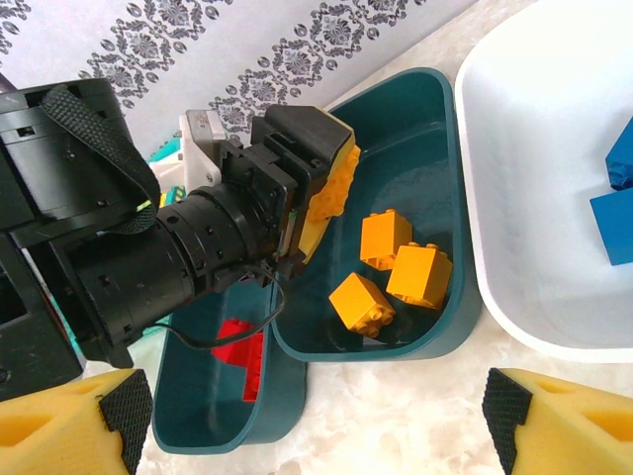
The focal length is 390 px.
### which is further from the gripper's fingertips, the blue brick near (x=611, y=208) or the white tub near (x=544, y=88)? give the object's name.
The white tub

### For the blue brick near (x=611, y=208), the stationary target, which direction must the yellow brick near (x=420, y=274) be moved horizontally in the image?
Right

